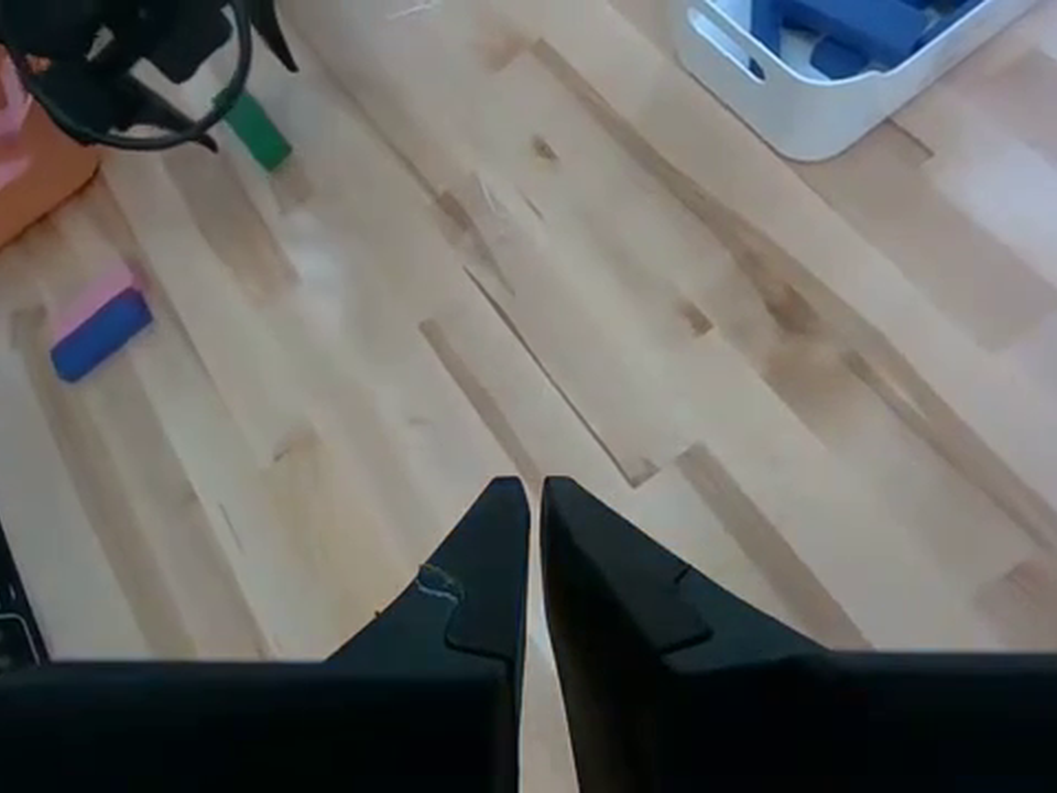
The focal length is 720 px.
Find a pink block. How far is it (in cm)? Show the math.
Position in the image: (115, 283)
Opposite edges: (56, 322), (132, 273)
Apparent span = sqrt((132 - 56)**2 + (322 - 273)**2) = 90 px
True span ~ 6.7 cm
Depth = focal length * true span / apparent span = 720 * 6.7 / 90 = 53.6 cm
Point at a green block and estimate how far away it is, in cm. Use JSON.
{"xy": [247, 120], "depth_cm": 50.0}
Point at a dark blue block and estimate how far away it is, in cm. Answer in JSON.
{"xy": [840, 62], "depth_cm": 38.4}
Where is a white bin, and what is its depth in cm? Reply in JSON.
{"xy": [811, 113], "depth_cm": 34.4}
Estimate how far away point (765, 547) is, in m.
0.350
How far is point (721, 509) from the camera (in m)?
0.360
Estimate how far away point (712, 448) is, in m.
0.369
